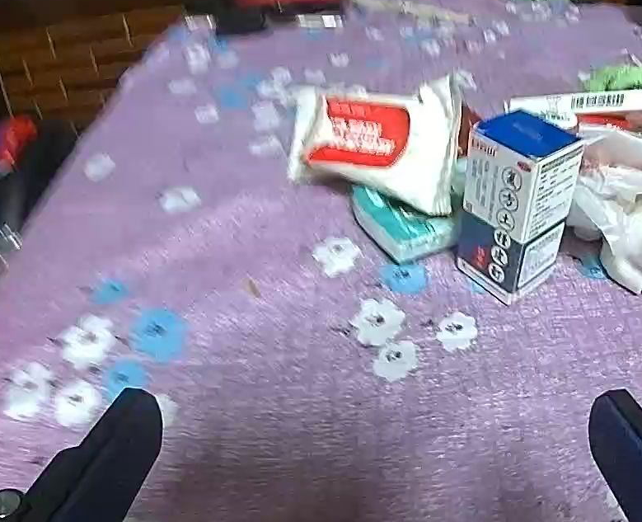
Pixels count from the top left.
Depth estimate for point column 87, row 16, please.
0.849 m.
i need the depth for point column 622, row 414
0.088 m.
which of point column 0, row 380 and point column 138, row 12 does the camera see from farther away
Point column 138, row 12.
Depth to point column 539, row 468, please.
0.158 m.
Camera-to-point column 545, row 350 range?
0.198 m.
how far apart point column 622, row 414 and point column 545, row 350
0.115 m.
I want to know how far point column 512, row 237 is from the camera.
0.198 m.
Could you tell me how far apart point column 138, row 12 and point column 0, row 380 really are?
0.855 m.
